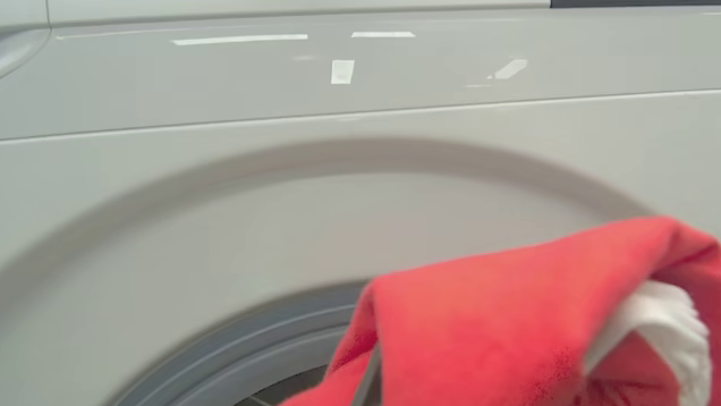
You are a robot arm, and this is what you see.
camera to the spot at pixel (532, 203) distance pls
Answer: 21.7 cm
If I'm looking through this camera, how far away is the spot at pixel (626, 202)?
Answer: 21.6 cm
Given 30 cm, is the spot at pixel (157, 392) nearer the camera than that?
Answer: yes
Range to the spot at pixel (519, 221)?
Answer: 21.7 cm
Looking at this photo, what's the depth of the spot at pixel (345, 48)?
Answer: 20.5 cm
